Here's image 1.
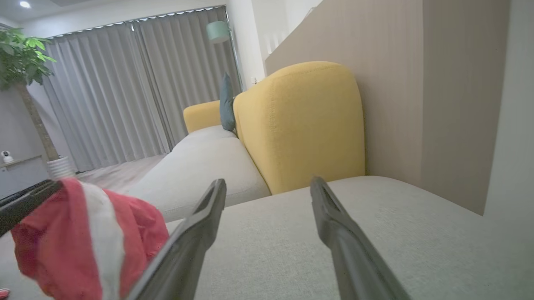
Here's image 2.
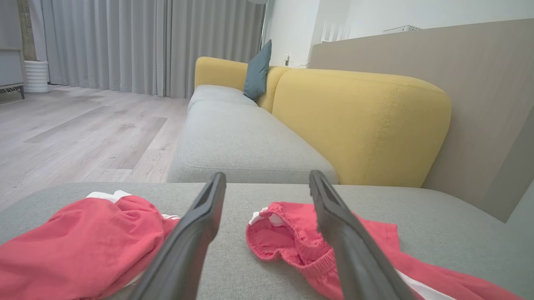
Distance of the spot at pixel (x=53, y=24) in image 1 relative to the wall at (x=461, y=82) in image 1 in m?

4.62 m

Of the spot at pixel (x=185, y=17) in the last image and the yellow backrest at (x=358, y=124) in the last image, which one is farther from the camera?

the spot at pixel (x=185, y=17) in the last image

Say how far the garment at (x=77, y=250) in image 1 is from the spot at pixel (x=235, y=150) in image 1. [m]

0.98 m

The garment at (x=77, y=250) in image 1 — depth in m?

0.21 m

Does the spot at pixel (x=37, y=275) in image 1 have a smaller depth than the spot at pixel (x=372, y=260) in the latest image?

nope

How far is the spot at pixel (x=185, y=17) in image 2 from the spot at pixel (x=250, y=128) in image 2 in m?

3.06 m

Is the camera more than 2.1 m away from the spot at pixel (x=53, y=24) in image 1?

yep

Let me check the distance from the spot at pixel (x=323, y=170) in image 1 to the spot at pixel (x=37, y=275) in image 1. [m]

0.61 m

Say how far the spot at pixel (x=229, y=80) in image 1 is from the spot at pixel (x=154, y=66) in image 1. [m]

2.13 m

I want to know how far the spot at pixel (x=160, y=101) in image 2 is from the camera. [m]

2.92 m

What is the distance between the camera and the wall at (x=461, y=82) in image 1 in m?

0.48 m

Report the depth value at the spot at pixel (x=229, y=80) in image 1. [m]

1.94 m

